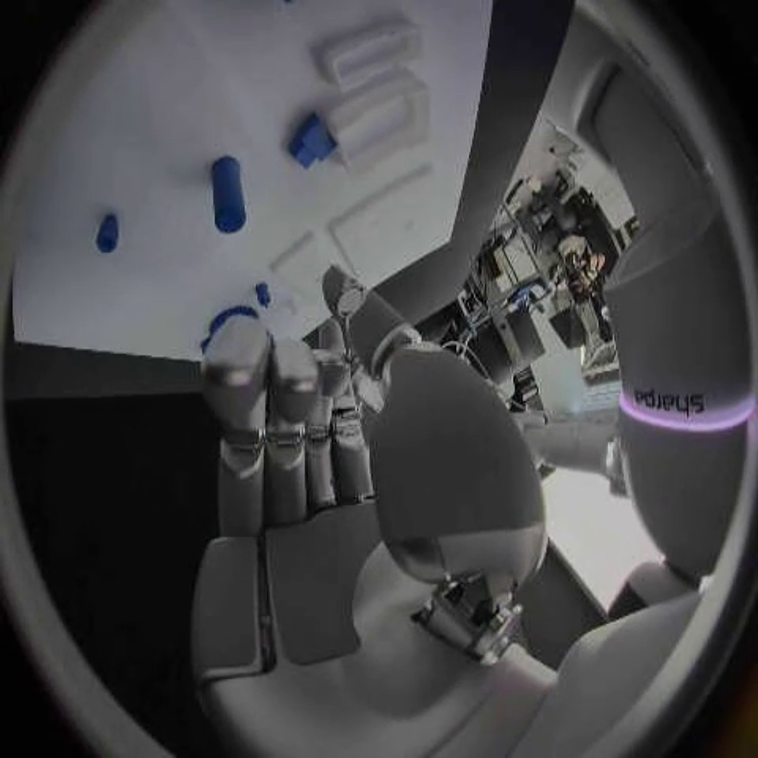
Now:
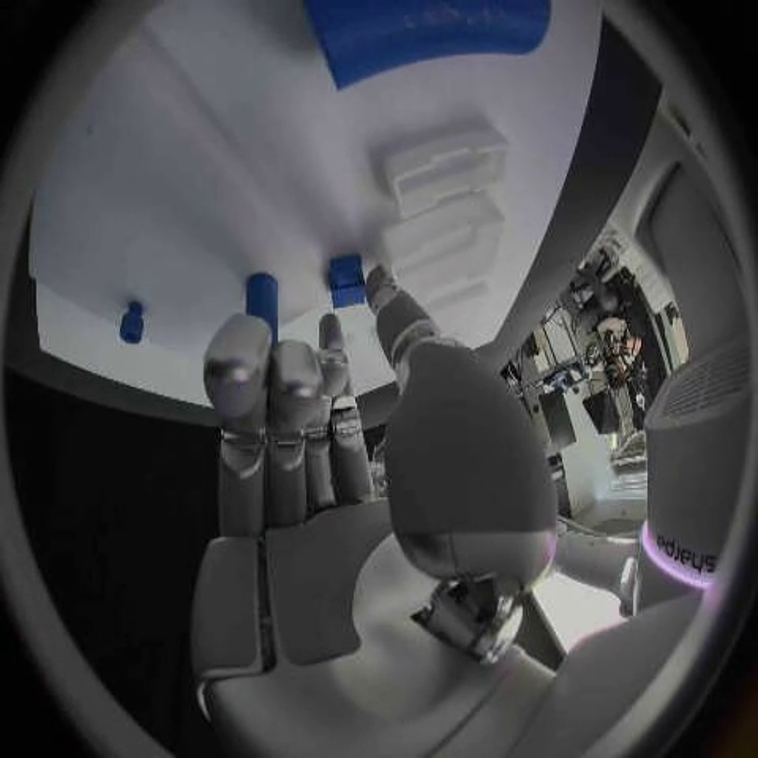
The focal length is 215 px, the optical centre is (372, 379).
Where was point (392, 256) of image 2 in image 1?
[340, 126]
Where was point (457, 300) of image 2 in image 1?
[404, 183]
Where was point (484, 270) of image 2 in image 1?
[420, 138]
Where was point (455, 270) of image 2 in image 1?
[395, 142]
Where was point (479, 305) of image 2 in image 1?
[426, 190]
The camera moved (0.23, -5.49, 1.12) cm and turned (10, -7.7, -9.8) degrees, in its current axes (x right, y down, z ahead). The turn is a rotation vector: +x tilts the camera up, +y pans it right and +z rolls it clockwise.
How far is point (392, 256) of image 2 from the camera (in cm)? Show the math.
Match in image 1: (340, 126)
Lens distortion: too large to triangulate
Depth ≈ 10.3 cm
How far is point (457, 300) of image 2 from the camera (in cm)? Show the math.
Match in image 1: (404, 183)
Lens distortion: too large to triangulate
Depth ≈ 17.9 cm
